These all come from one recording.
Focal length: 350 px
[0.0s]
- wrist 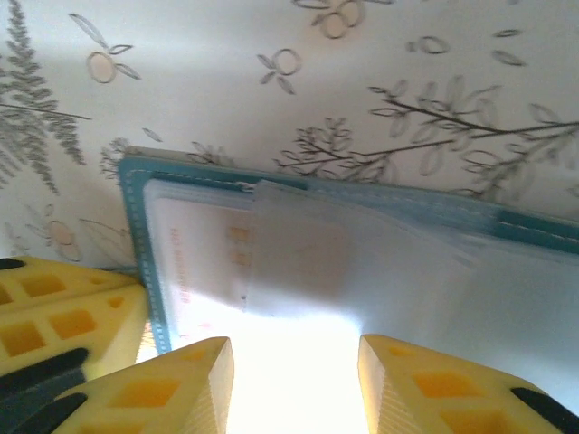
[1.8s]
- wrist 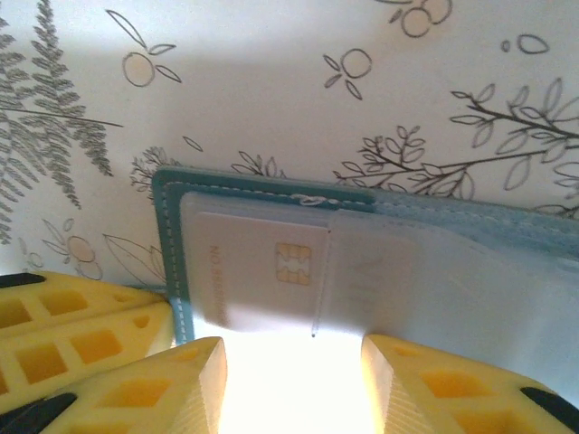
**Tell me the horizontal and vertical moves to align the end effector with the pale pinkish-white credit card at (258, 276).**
left 0.4 in / up 0.8 in

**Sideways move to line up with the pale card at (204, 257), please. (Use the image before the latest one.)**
left 1.0 in

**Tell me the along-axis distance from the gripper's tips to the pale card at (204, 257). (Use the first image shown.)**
0.7 in

